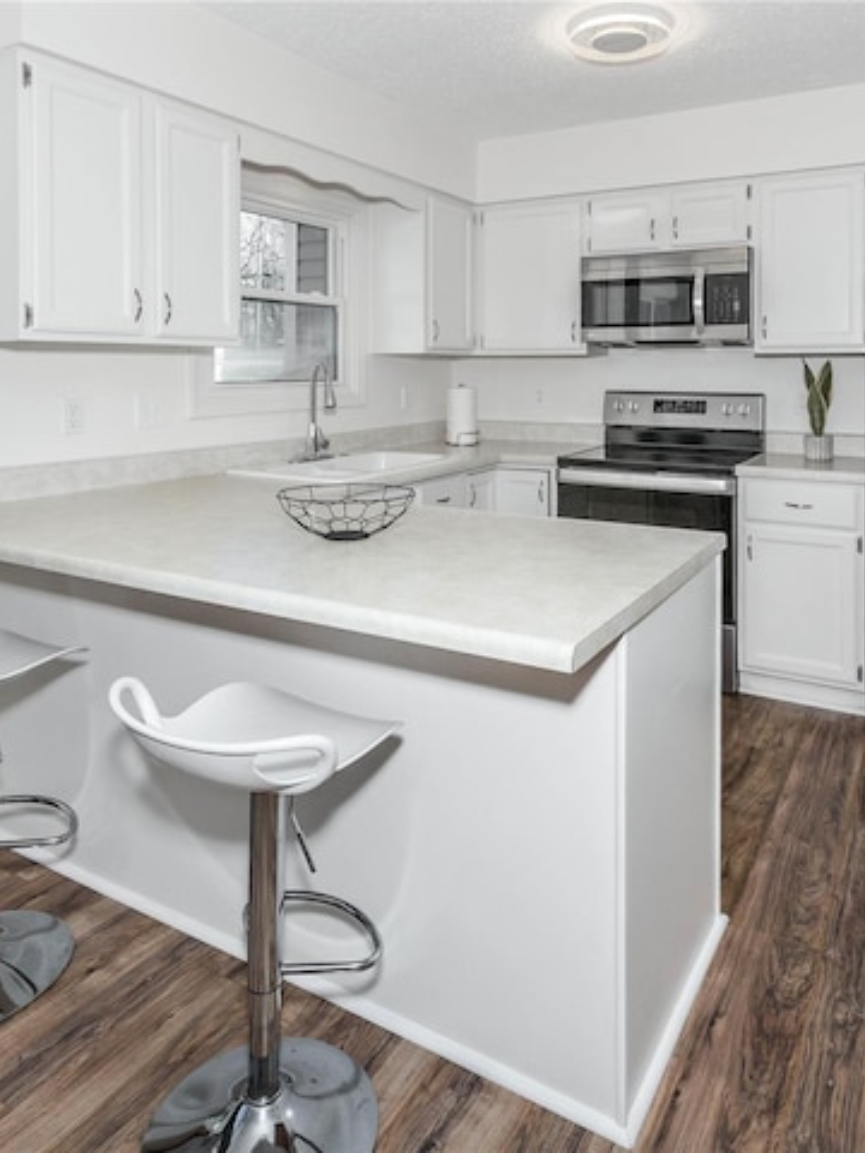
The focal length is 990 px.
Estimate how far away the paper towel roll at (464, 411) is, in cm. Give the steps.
Edge pixels: (462, 384), (462, 447)
Real span ≈ 30.1 cm
Span in pixels = 447 - 384 = 63 px
Distance = focal length * real span / span in pixels = 990 * 30.1 / 63 = 473.0 cm
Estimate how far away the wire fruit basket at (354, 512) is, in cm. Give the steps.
Edge pixels: (276, 498), (416, 494)
Real span ≈ 30.9 cm
Span in pixels = sqrt((416 - 276)^2 + (498 - 494)^2) = 140 px
Distance = focal length * real span / span in pixels = 990 * 30.9 / 140 = 218.5 cm
